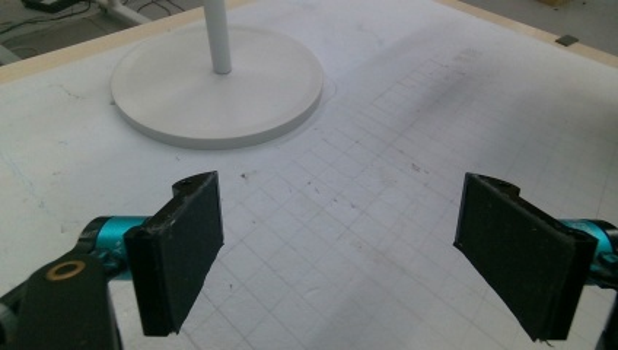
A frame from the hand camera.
* **point [163, 253] depth (cm):** 6.6
* **point [340, 220] depth (cm):** 23.1
* **point [366, 232] depth (cm):** 22.6
* **point [104, 28] depth (cm):** 159.8
